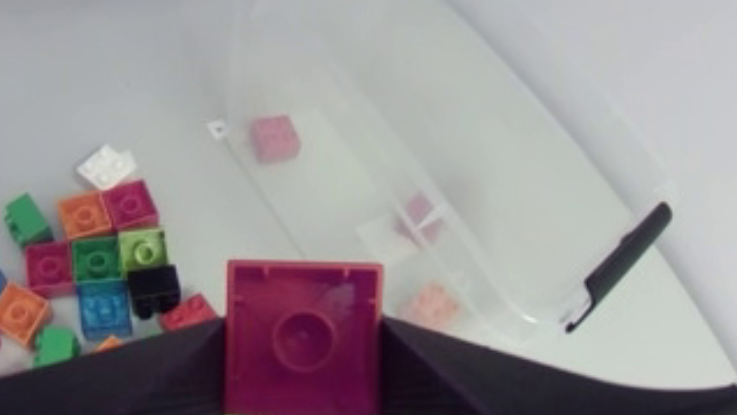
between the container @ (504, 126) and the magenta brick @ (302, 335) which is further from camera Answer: the container
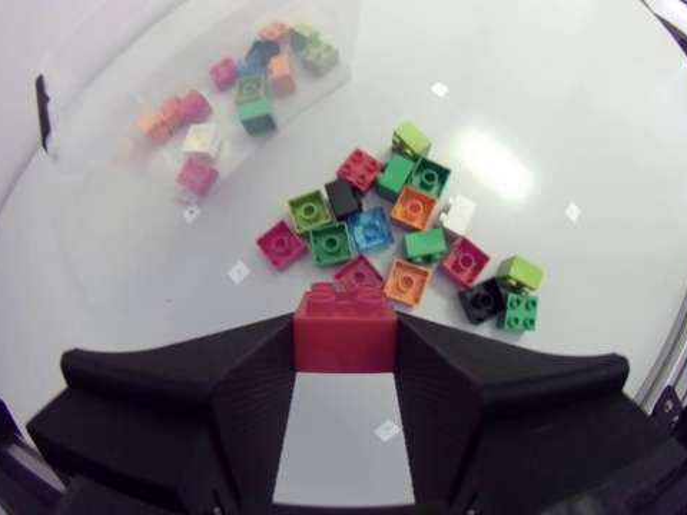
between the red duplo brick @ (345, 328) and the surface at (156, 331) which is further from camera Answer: the surface at (156, 331)
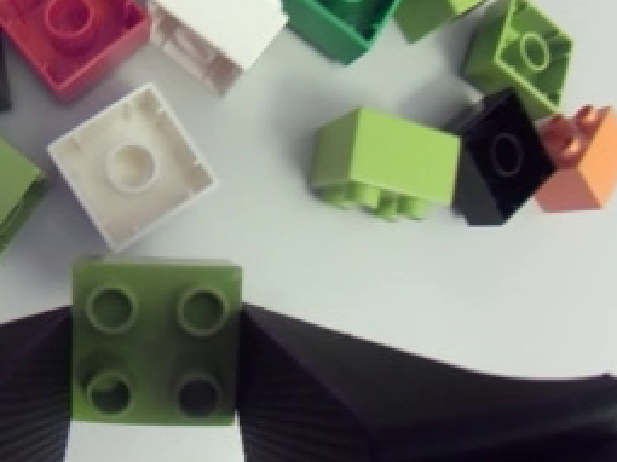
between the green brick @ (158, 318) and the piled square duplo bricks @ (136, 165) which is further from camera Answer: the piled square duplo bricks
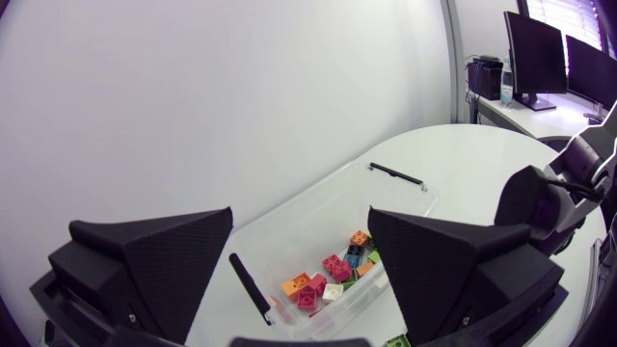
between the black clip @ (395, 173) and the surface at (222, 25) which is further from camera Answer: the surface at (222, 25)
